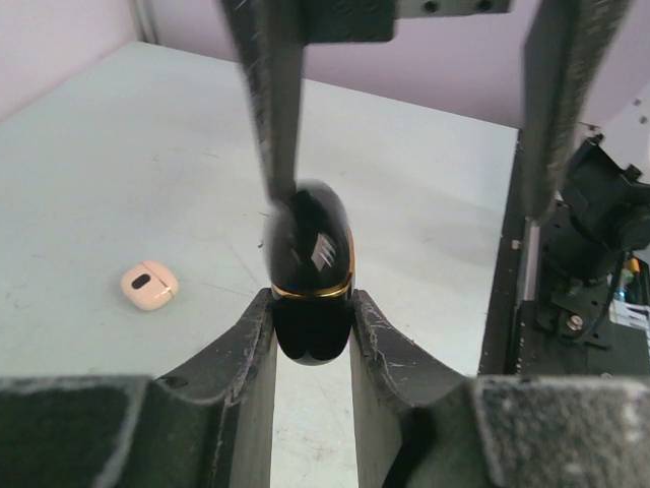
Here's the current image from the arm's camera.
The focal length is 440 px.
Operator: What's the depth of pixel <535, 35> in this frame? No need to be exact.
Robot: 14 cm.
Operator: how far is it pixel <479, 275> to pixel <286, 89>
No need to be exact.
Robot: 38 cm.
Operator: Depth reading at pixel <214, 226>? No need to be exact.
Robot: 51 cm.
Operator: Tell me how far it is between pixel <46, 303> and pixel <413, 138>. No need to be exact.
Robot: 50 cm.
Operator: From where this photo was taken, how far away is pixel <413, 138>? No need to be exact.
Robot: 64 cm.
